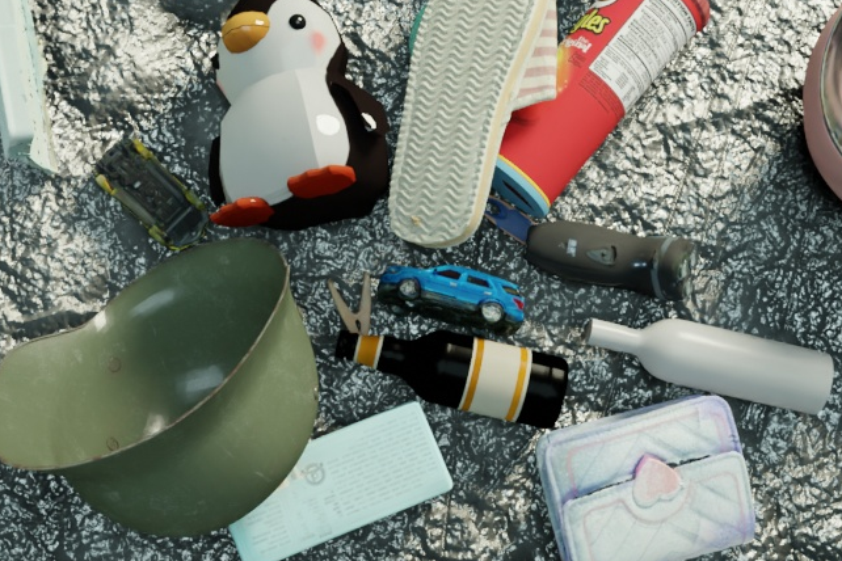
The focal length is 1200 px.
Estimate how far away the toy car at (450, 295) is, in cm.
96.2
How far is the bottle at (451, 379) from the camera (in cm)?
95.2
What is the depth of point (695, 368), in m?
0.95
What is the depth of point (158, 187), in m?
0.94
